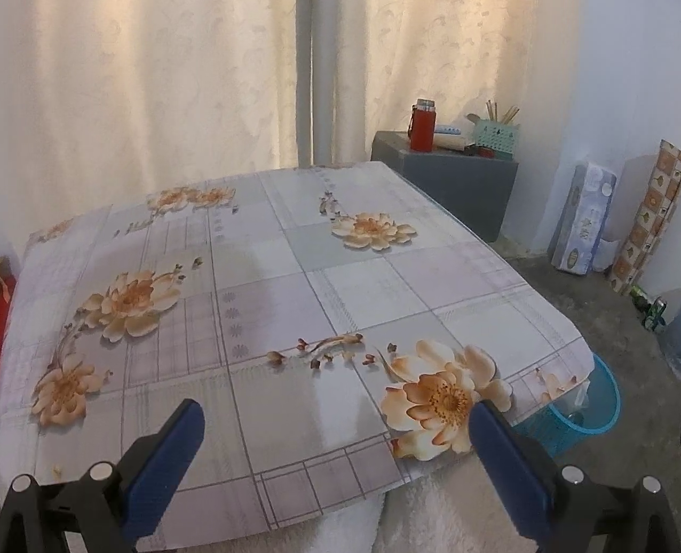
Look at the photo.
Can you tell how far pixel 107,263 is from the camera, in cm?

35.6 centimeters

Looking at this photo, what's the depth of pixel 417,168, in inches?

41.1 inches

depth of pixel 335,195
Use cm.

51.5 centimeters

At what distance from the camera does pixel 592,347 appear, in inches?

33.3 inches

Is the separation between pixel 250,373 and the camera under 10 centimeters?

no

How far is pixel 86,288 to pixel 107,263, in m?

0.052 meters

